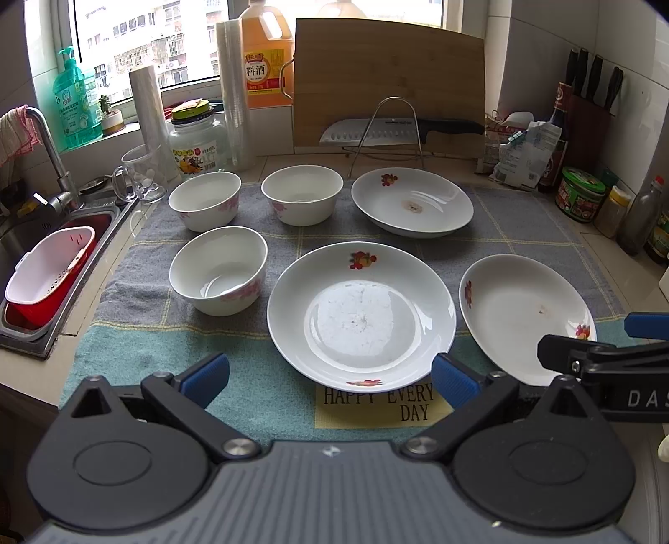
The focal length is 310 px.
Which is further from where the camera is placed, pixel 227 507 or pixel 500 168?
pixel 500 168

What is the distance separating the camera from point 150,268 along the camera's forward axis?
1.226ft

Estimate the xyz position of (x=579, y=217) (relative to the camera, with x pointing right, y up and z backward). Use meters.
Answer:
(0.488, 0.123, -0.468)

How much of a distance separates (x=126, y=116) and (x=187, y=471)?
87.2cm

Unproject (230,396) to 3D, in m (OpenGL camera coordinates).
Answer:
(-0.092, -0.104, -0.258)

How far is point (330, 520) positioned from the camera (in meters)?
0.040

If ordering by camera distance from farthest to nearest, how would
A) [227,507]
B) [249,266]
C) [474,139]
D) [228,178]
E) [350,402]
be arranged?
[474,139]
[228,178]
[249,266]
[350,402]
[227,507]

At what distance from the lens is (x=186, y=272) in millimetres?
322

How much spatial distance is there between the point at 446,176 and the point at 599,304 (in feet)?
1.203

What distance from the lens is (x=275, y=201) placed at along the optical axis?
0.386 metres

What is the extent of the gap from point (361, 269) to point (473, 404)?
0.940 feet

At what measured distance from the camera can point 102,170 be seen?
1.905 feet

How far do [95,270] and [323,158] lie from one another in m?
0.470

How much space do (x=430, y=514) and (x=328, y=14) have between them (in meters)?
0.677

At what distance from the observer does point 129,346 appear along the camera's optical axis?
291mm

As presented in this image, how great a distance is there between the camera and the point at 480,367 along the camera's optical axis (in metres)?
0.277

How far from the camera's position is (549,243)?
0.418 meters

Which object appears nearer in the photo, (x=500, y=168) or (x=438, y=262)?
(x=438, y=262)

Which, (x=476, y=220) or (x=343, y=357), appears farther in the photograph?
(x=476, y=220)

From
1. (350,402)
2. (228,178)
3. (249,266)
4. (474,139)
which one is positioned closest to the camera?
(350,402)

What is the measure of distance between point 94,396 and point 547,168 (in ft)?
2.368

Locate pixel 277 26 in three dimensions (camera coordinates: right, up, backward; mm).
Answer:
(-106, 481, -443)

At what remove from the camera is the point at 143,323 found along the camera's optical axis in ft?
1.029
